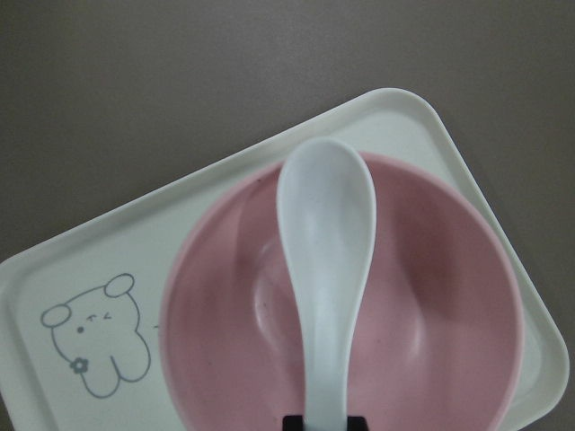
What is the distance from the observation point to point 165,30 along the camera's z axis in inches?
11.14

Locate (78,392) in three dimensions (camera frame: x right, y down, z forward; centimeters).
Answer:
(-12.3, 10.5, 24.3)

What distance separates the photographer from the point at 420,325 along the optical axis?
24.2 centimetres

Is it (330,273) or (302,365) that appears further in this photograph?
(302,365)

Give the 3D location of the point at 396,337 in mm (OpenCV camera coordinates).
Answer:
(63, 72, 242)

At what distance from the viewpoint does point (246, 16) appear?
286 mm

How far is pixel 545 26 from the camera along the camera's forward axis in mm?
293

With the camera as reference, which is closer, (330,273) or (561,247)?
(330,273)

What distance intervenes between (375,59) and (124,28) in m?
0.172

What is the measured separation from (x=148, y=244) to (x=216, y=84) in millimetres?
114

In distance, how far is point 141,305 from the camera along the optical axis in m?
0.252

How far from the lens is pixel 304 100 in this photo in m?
0.278

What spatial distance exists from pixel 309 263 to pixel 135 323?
0.470 feet

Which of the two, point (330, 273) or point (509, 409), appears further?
point (509, 409)

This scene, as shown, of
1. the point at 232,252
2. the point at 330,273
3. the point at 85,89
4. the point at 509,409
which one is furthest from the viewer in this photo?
the point at 85,89

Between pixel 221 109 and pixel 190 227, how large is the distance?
0.265 ft

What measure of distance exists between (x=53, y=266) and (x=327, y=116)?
19.5cm

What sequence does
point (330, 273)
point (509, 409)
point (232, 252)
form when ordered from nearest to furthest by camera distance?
point (330, 273) → point (232, 252) → point (509, 409)

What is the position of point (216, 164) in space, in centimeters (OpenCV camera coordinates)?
(-4.6, -3.1, 26.2)

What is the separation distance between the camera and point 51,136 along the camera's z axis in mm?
269

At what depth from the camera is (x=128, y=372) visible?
246 mm

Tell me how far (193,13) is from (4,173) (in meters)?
0.163

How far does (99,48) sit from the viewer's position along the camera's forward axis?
0.917 ft
